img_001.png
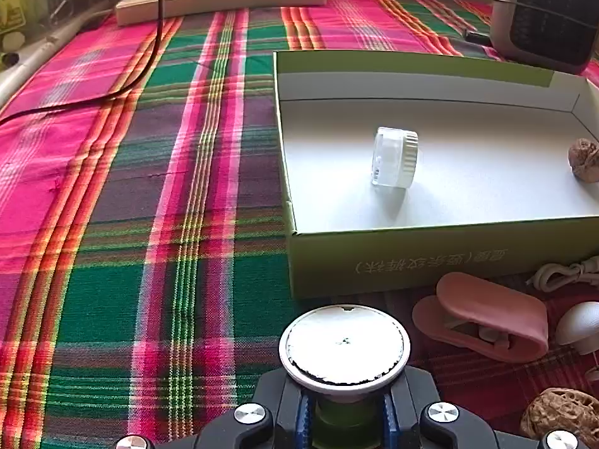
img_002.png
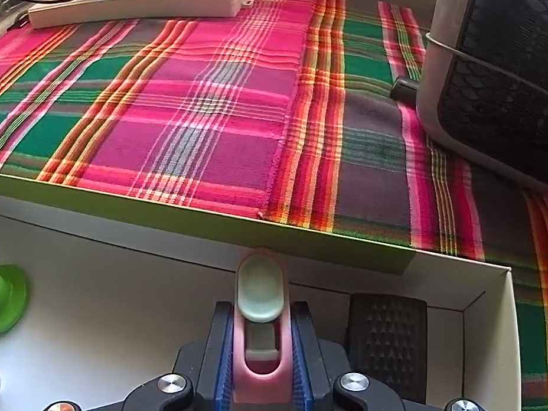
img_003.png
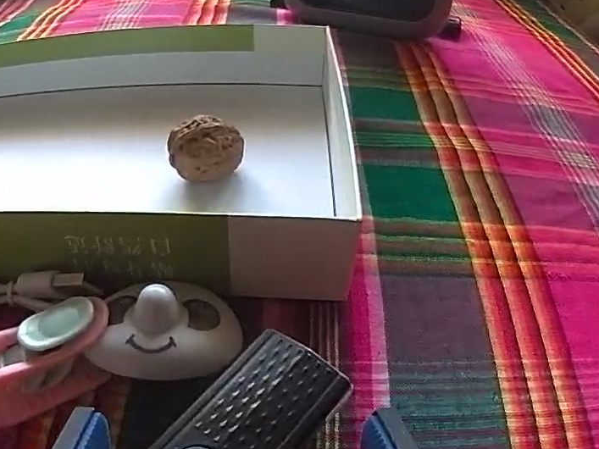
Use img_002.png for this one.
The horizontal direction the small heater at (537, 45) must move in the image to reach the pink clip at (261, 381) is left.
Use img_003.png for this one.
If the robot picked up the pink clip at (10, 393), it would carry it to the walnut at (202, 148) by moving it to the right in the frame.
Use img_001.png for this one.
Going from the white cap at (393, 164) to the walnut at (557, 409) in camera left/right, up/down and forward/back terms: 4.2 centimeters right, 8.3 centimeters down and 6.9 centimeters back.
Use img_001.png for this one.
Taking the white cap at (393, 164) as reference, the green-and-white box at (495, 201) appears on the right side in the photo.
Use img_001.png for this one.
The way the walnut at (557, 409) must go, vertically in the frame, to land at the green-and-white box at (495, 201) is up.
